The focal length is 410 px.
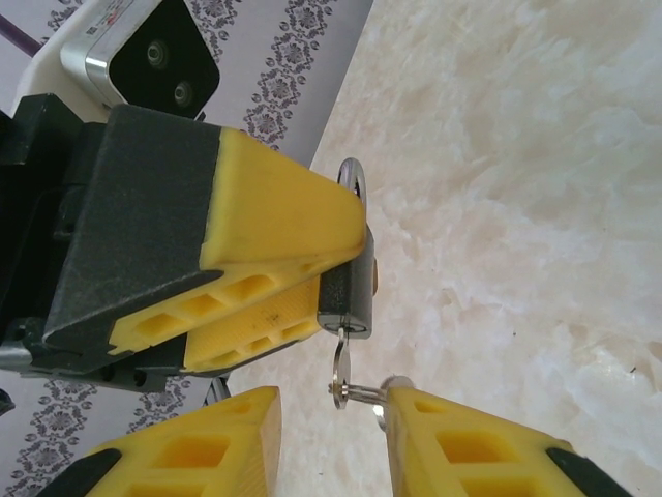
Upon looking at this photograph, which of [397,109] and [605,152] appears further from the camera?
[397,109]

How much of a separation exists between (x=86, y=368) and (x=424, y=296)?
25.1 cm

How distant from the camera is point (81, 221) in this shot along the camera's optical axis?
88 millimetres

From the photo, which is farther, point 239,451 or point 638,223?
point 638,223

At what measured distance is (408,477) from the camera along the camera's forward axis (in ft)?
0.236

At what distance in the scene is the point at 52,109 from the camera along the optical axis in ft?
0.344

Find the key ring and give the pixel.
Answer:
[366,395]

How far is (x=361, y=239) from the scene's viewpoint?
0.317 feet

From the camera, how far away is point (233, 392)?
597 mm

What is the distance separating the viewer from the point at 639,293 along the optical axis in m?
0.187

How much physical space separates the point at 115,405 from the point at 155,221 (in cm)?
67.8

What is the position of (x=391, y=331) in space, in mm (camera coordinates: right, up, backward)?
(49, -64, -332)

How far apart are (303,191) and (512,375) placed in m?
0.193

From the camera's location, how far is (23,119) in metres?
0.102

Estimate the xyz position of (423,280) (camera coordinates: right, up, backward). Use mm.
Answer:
(72, -21, -318)

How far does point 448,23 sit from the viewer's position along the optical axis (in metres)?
0.406

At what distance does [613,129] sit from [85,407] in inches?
28.86

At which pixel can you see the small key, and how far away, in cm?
(343,368), 10.6 cm

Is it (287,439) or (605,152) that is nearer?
(605,152)
